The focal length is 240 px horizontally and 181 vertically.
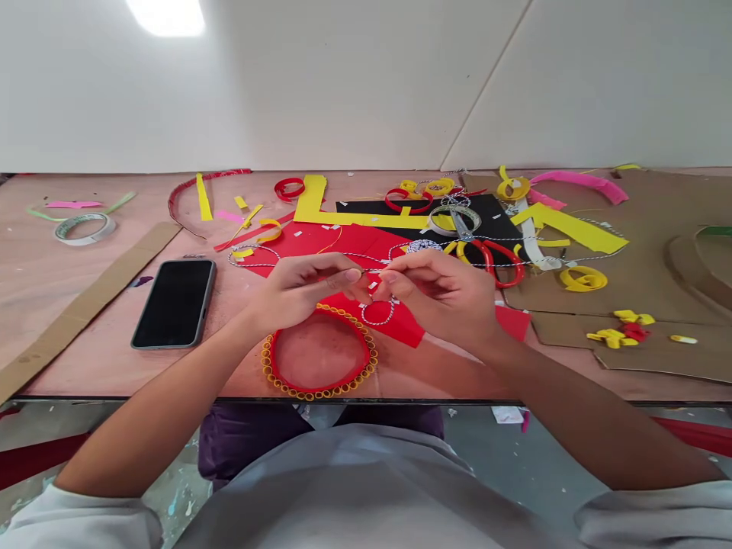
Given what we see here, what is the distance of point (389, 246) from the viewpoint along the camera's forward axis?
16.35 inches

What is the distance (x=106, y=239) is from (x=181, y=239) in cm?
13.4

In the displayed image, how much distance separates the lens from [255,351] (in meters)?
0.279

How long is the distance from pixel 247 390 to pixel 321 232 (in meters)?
0.322

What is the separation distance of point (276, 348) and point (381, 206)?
0.381 metres

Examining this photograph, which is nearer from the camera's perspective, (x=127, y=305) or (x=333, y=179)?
(x=127, y=305)

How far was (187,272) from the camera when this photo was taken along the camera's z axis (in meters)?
0.314

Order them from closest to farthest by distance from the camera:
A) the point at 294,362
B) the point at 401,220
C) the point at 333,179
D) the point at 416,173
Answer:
the point at 294,362
the point at 401,220
the point at 333,179
the point at 416,173

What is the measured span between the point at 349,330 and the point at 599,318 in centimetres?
34.0

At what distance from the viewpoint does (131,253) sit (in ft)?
1.075

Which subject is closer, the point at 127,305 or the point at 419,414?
the point at 127,305

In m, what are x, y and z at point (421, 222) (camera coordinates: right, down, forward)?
(0.095, -0.123, 0.463)

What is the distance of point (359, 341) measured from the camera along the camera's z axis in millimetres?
309

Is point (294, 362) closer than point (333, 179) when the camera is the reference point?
Yes

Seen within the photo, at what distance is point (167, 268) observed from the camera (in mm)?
314

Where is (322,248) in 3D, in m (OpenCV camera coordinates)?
(-0.073, -0.058, 0.394)

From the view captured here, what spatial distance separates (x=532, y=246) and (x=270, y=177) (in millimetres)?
508

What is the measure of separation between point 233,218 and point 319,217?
16.1 cm

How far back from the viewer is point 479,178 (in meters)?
0.598

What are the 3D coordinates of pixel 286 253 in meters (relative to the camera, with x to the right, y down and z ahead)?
(-0.129, -0.046, 0.375)

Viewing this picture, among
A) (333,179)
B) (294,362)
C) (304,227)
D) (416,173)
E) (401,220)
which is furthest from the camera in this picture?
(416,173)

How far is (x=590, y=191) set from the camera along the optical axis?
0.583 metres

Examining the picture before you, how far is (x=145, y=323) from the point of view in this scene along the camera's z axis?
0.853 feet
